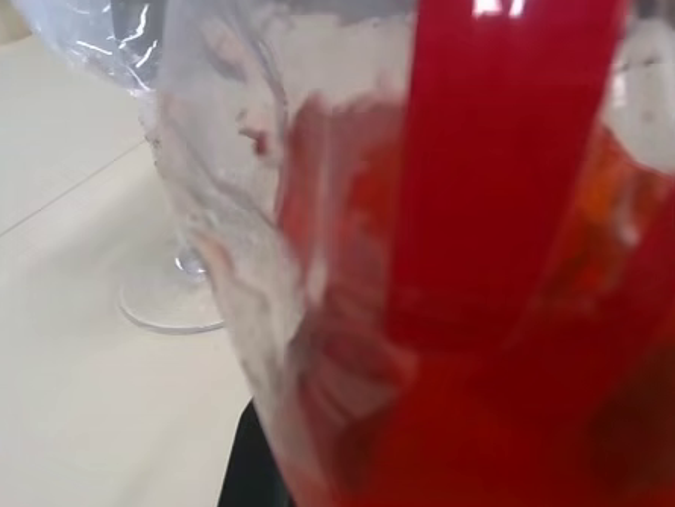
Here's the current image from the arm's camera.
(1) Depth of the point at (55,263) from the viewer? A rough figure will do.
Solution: 0.28 meters
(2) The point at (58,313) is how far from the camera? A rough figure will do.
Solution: 0.25 meters
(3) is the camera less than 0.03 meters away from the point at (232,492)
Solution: no
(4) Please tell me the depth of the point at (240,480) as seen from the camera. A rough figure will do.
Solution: 0.07 meters
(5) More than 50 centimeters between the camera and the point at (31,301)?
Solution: no
